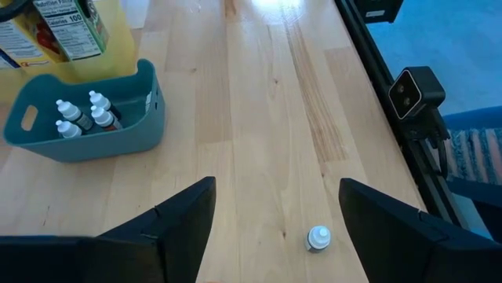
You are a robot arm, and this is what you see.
Looking at a transparency of this image from the side where it reads correctly, is the white-capped bottle located at (68, 130) to the left or right? Left.
If a bug swapped left and right in a detector, which object would it wrongly call the right one, the cap located at (319, 235) or the white-capped bottle located at (68, 130)? The white-capped bottle.
In the camera image, the small bottle located at (70, 111) is absent from which side of the cap located at (319, 235): right or left? Right.
If the items were numbered upward starting from the bottom of the picture, which of the small bottle located at (70, 111) or the cap located at (319, 235) gets the larger number? The small bottle.
From the camera's view, to sweep the small bottle located at (70, 111) away from the gripper, do you sweep to the right? No.
